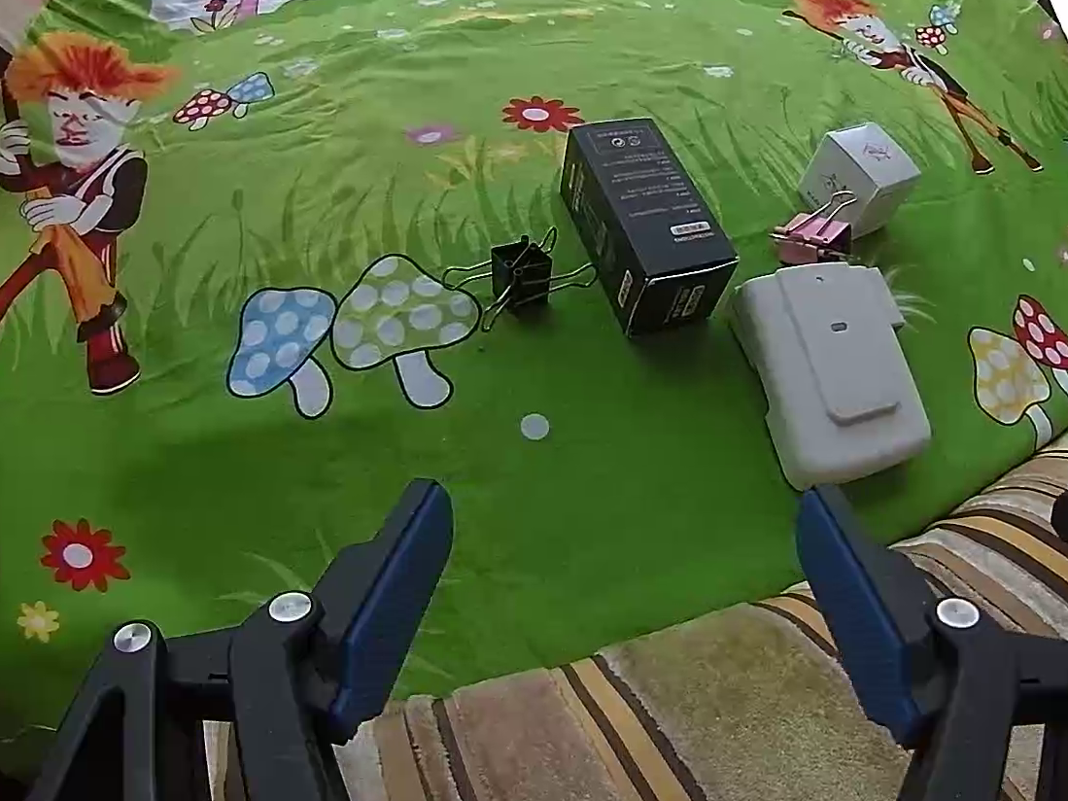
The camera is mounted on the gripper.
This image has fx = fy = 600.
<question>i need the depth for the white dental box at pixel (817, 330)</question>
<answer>21.8 cm</answer>
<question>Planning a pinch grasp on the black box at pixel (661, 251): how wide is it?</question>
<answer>5.0 cm</answer>
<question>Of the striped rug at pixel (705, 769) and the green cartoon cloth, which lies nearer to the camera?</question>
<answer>the striped rug</answer>
